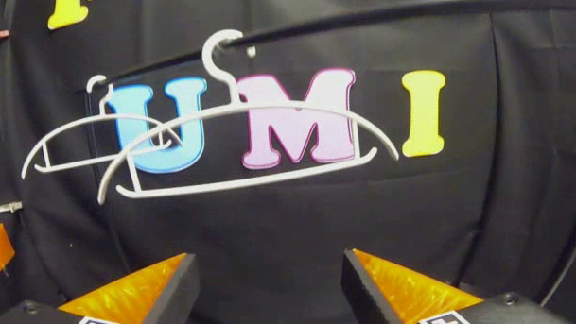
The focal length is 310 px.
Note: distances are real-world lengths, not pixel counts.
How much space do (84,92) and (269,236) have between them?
787mm

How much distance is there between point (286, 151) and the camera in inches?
33.82

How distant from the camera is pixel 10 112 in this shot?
0.75 meters

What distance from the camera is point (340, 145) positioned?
2.847 ft

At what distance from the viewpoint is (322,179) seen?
889 mm

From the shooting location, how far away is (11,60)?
0.72m

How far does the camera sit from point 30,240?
83.1 centimetres

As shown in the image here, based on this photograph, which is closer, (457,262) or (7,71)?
(7,71)

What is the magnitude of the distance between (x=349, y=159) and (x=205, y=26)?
2.058 ft

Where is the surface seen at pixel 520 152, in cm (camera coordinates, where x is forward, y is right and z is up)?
(85.3, 83.6, -0.2)

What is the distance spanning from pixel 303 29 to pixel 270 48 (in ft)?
2.05

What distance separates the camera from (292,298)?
0.96m

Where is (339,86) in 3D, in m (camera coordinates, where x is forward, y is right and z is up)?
(0.851, 0.152, 0.246)

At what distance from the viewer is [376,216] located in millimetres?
932

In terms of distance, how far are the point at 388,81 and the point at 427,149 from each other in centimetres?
27.8

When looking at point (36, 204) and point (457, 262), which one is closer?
point (36, 204)

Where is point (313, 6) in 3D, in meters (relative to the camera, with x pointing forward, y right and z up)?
(0.842, 0.090, 0.555)

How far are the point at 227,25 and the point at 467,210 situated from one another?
3.626 feet

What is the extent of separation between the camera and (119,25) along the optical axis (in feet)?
2.53

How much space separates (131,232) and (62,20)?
880mm
